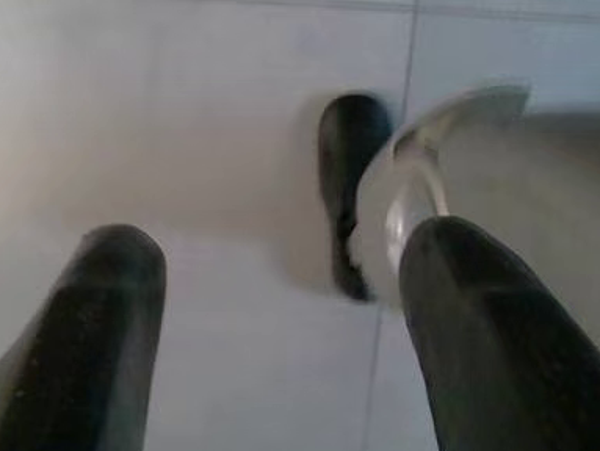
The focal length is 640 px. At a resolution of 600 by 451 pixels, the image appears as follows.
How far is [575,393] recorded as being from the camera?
0.213 feet

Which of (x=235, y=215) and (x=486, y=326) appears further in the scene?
(x=235, y=215)

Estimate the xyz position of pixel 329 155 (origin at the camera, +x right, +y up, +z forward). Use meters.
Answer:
(0.025, 0.063, 0.568)

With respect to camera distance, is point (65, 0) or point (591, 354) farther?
point (65, 0)

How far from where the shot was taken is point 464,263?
86 millimetres

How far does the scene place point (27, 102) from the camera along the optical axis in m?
0.576

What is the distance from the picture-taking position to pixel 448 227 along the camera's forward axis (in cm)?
9.6

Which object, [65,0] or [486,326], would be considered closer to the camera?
[486,326]

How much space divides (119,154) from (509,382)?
0.562 meters

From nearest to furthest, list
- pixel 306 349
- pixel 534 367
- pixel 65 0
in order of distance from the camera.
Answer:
pixel 534 367, pixel 65 0, pixel 306 349

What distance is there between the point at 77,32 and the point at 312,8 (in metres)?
0.218

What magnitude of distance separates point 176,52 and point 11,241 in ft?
0.822

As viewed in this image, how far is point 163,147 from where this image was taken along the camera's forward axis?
23.15 inches

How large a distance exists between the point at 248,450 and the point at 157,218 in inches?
10.34

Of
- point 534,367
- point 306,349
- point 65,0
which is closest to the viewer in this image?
point 534,367

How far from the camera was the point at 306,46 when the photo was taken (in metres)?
0.572

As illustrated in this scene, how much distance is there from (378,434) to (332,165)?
11.20 inches

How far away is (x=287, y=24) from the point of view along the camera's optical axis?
22.34 inches

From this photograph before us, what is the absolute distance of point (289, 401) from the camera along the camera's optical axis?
642 millimetres

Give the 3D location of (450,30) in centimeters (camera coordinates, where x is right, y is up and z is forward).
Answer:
(13.3, 17.5, 57.1)

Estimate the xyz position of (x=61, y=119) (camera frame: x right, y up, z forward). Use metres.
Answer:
(-0.229, 0.102, 0.580)

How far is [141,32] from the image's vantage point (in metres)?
0.564

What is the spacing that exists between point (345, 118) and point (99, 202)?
250mm
